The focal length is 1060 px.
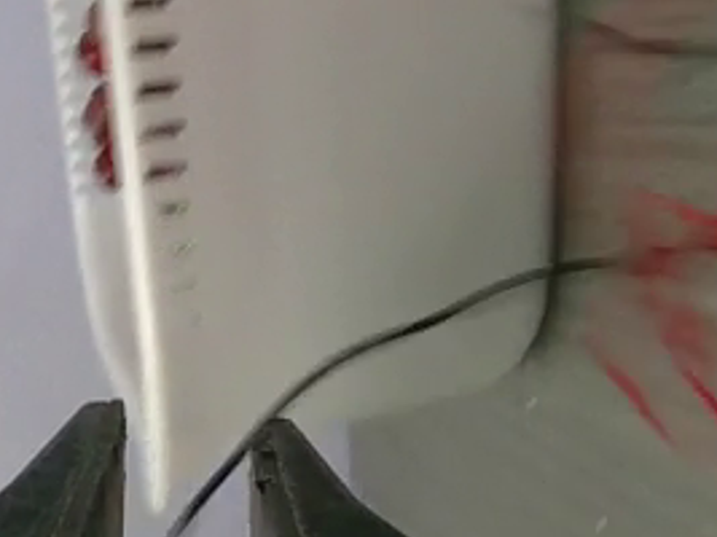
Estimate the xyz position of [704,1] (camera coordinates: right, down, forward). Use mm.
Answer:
(88, -68, 288)

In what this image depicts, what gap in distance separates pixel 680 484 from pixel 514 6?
151mm

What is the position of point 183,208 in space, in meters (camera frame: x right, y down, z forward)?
(-0.049, -0.017, 0.290)

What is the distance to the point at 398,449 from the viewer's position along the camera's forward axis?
1.839 ft

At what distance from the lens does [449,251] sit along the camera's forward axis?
1.124 ft

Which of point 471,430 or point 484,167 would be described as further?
point 471,430

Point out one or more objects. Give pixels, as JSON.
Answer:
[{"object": "dark strand", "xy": [414, 326]}]

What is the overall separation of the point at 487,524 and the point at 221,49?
0.259m

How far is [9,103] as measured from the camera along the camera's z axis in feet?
2.042

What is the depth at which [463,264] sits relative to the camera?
0.347 metres

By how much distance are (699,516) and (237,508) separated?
44.7 cm

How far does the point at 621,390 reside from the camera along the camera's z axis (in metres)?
0.348

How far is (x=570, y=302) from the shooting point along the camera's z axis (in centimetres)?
37.1

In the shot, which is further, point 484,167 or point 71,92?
point 71,92

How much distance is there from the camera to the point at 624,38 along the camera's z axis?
323 mm

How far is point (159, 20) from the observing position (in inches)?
10.85

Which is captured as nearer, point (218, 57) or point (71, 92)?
point (218, 57)

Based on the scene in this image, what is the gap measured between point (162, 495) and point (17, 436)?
361 millimetres
